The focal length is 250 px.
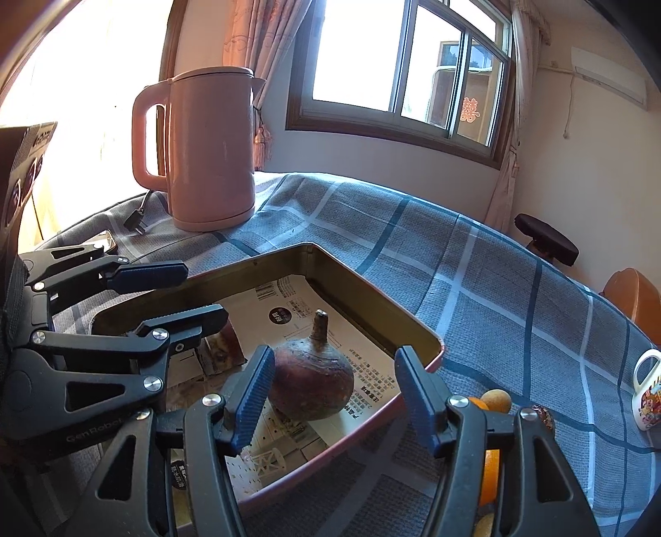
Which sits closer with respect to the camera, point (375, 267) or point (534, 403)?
point (534, 403)

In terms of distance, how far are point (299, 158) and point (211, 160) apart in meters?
0.846

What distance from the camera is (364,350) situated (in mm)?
191

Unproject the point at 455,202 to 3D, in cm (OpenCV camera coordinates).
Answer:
(92.4, -62.1, 168.3)

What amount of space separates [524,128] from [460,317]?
92.91 inches

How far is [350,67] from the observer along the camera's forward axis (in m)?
0.905

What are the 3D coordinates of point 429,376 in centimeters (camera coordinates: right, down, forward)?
(3.7, 3.6, 8.9)

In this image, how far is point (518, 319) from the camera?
0.230 m

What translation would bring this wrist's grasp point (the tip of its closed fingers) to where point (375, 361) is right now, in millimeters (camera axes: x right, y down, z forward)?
(31, 21, 54)

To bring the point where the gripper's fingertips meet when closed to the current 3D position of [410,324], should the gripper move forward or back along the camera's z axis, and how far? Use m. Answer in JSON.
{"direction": "forward", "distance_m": 0.033}

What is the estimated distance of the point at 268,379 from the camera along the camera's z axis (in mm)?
105

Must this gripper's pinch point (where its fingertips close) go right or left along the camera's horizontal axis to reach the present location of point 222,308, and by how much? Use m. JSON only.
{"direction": "left", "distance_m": 0.061}

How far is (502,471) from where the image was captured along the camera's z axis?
51 mm

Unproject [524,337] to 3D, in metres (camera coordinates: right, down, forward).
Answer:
(0.209, 0.058, 0.216)

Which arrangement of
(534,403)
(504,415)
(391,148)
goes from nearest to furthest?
(504,415) → (534,403) → (391,148)

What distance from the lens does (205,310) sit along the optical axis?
0.121 m

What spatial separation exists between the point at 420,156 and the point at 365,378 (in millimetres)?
1489

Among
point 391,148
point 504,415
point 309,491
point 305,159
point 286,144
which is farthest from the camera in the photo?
point 391,148

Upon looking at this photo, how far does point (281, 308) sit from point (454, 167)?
1.747m

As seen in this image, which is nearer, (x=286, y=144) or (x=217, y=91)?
(x=217, y=91)

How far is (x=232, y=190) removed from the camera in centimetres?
31.4

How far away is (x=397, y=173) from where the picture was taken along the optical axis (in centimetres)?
131.4

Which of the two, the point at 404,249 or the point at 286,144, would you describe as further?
the point at 286,144

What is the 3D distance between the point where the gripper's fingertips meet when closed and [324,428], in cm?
5.2

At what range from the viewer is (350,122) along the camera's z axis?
1.019 meters

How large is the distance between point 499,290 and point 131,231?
20.24 inches

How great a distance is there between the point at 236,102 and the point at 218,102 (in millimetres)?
25
